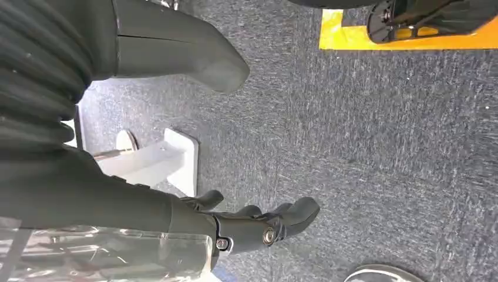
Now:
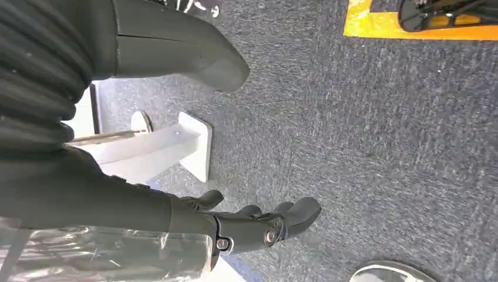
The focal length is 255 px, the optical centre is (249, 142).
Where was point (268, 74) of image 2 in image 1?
[250, 88]
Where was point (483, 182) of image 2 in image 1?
[456, 180]
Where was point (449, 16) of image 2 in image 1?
[411, 28]
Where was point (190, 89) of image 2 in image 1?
[175, 105]
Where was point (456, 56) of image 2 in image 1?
[421, 64]
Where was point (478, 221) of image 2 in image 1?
[456, 218]
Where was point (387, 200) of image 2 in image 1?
[371, 203]
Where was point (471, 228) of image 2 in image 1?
[450, 226]
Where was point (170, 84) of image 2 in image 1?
[154, 101]
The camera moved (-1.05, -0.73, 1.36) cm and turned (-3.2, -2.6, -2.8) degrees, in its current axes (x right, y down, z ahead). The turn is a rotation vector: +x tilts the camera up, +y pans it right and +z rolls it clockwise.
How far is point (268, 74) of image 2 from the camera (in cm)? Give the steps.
In image 1: (250, 88)
Lens distortion: small
With the camera's turn undone = (250, 88) rotated by (3.2, 2.6, 2.8) degrees = (265, 73)
Parallax in x = 265 - 268 = -3 px, too small to triangulate
Depth ≈ 91.3 cm
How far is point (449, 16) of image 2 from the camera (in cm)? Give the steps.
In image 1: (411, 28)
Lens distortion: small
With the camera's turn undone = (411, 28) rotated by (3.2, 2.6, 2.8) degrees = (439, 15)
Parallax in x = 439 - 449 = -10 px
Pixels from centre = 439 - 249 = 190 px
Depth = (focal length × move right - pixels from centre × move ahead) / parallax = (255 × (-1.05) - 190 × 1.36) / (-10) = (-267.75 - 258.4) / (-10) = -526.15 / (-10) = 52.6 cm
